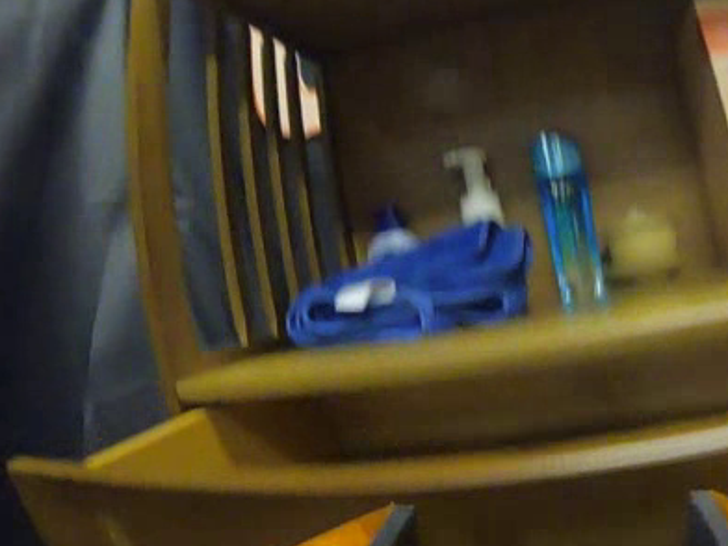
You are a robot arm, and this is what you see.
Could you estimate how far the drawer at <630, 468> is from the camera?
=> Roughly 0.159 metres from the viewpoint.
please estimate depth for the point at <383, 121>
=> 0.770 metres, roughly.
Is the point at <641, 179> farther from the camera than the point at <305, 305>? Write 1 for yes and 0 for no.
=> 1
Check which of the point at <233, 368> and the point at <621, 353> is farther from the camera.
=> The point at <233, 368> is further away.
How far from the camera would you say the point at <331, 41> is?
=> 0.726 metres.
